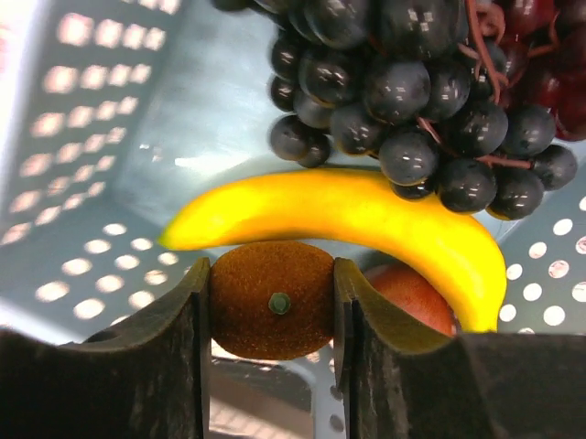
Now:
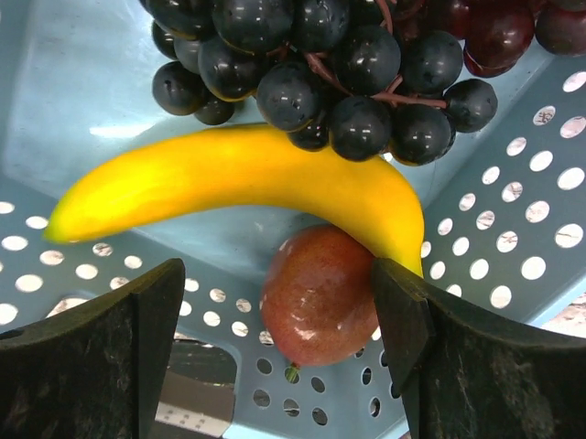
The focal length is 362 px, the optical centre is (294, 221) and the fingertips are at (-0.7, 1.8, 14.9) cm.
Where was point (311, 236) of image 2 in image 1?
[391, 274]
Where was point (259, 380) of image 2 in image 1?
[333, 405]
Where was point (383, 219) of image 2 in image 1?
[470, 271]
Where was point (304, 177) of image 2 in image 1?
[400, 223]
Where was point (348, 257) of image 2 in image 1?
[427, 298]
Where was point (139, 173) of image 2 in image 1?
[249, 202]
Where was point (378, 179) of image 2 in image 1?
[468, 231]
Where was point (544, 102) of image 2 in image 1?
out of view
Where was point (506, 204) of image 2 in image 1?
[581, 255]
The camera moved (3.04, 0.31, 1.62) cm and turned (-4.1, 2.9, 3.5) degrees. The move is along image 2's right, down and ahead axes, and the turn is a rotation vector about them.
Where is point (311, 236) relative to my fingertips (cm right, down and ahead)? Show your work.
Match in image 1: (391, 274)
Lens distortion: small
Without the rotation = (391, 274) rotated by (4.1, -2.9, -3.5) degrees = (373, 242)
Parallax in x = 373 − 311 = 62 px
Pixels from centre = 373 − 294 = 79 px
Depth = (focal length × move right − pixels from centre × move ahead) ÷ parallax = (362 × 3.04 − 79 × 1.62) ÷ 62 = (1100.48 − 127.98) ÷ 62 = 972.5 ÷ 62 = 15.7 cm
Right of the camera = (x − centre x) × depth ÷ focal length = (311 − 294) × 15.7 ÷ 362 = 0.7 cm
Down from the camera = (y − centre y) × depth ÷ focal length = (236 − 221) × 15.7 ÷ 362 = 0.7 cm
Offset = (right, down, depth) − fingertips = (0.7, 0.7, 15.7) − (-0.7, 1.8, 14.9) = (1.4, -1.1, 0.8) cm
Would the fingertips close on that exact spot? maybe
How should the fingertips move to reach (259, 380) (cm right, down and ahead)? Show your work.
Match in image 1: (333, 405)
Lens distortion: small
Without the rotation = (333, 405) rotated by (4.1, -2.9, -3.5) degrees = (324, 371)
Parallax in x = 324 − 259 = 65 px
Pixels from centre = 324 − 294 = 30 px
Depth = (focal length × move right − pixels from centre × move ahead) ÷ parallax = (362 × 3.04 − 30 × 1.62) ÷ 65 = (1100.48 − 48.6) ÷ 65 = 1051.88 ÷ 65 = 16.2 cm
Right of the camera = (x − centre x) × depth ÷ focal length = (259 − 294) × 16.2 ÷ 362 = -1.6 cm
Down from the camera = (y − centre y) × depth ÷ focal length = (380 − 221) × 16.2 ÷ 362 = 7.1 cm
Offset = (right, down, depth) − fingertips = (-1.6, 7.1, 16.2) − (-0.7, 1.8, 14.9) = (-0.9, 5.3, 1.3) cm
Would the fingertips close on that exact spot? no
